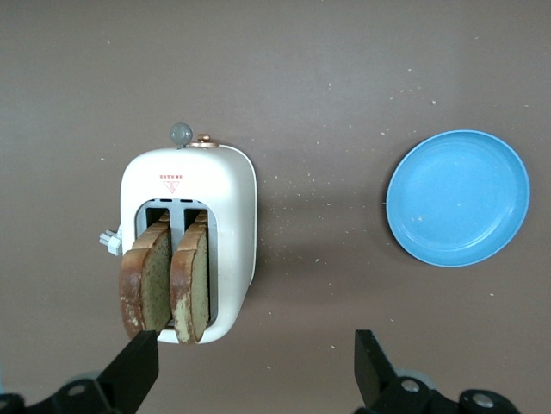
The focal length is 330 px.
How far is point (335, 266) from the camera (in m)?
0.524
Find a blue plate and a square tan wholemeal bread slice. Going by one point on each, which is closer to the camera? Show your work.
Blue plate: at (458, 196), depth: about 48.8 cm
Square tan wholemeal bread slice: at (190, 259), depth: about 30.0 cm
Depths: 30.0 < 48.8
Answer: square tan wholemeal bread slice
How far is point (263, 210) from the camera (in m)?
0.511
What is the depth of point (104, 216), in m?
0.521
